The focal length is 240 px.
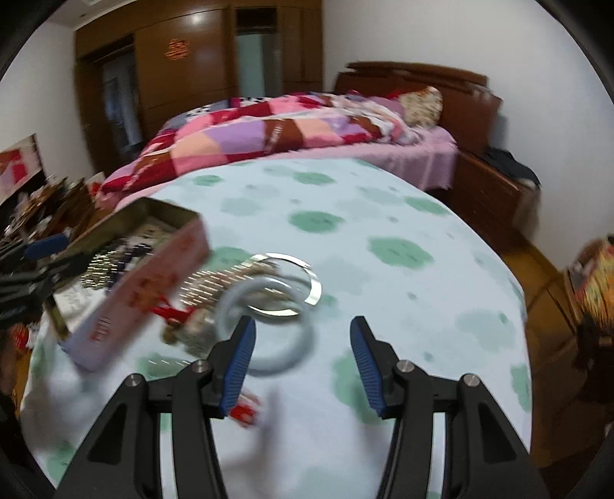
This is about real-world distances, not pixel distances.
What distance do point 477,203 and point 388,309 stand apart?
143.8 centimetres

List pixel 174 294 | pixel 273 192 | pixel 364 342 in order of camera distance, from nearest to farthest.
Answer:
pixel 364 342 < pixel 174 294 < pixel 273 192

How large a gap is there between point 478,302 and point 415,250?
0.296 feet

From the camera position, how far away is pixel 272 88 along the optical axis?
2.824 metres

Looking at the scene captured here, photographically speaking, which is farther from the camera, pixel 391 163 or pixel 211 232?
pixel 391 163

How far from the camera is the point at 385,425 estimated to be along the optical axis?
0.114 meters

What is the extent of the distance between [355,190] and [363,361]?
11.25 inches

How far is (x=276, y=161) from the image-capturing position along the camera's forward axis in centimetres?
42.5

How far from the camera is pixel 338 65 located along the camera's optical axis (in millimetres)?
2317

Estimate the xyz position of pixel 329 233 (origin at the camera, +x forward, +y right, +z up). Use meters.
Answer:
(0.263, 0.034, 0.032)

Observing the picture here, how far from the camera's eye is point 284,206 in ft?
1.016

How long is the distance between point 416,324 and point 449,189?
1540 mm

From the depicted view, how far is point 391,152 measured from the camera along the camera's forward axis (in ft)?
3.369

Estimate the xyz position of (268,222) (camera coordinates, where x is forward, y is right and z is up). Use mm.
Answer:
(285, -38, 48)

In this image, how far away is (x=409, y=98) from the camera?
1.291 m

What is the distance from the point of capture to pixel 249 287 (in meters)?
0.180

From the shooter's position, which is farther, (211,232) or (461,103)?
(461,103)

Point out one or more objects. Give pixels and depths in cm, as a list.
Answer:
- green-flowered cloth [384, 230]: 26.1 cm
- wooden headboard [418, 83]: 128.3 cm
